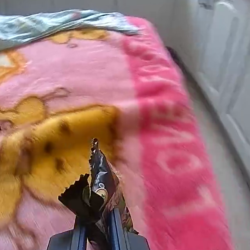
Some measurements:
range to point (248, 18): 79 centimeters
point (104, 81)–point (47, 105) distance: 9 centimeters
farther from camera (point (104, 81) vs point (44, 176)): point (104, 81)
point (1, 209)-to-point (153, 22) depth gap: 141 centimeters
